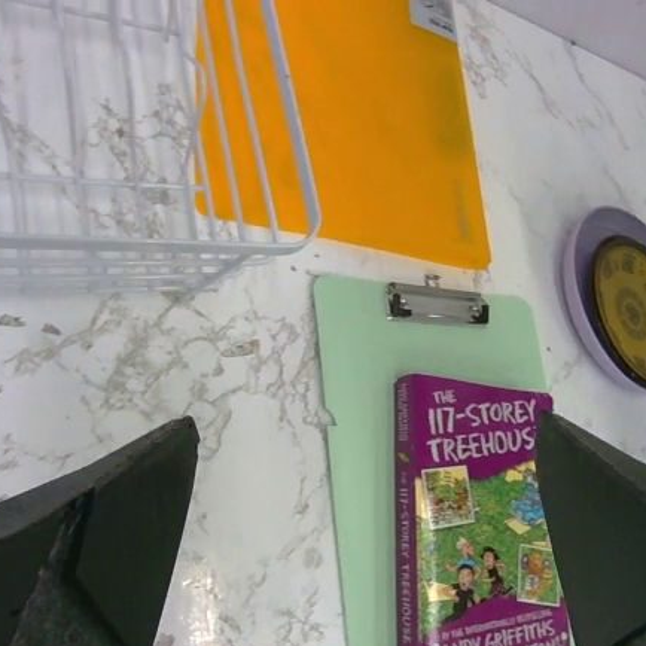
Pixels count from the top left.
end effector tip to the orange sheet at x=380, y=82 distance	41.6 cm
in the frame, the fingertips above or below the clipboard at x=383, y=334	below
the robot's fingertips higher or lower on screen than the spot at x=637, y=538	higher
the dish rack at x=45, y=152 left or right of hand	left
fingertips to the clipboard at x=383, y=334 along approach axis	20.2 cm
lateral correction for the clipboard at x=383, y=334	right
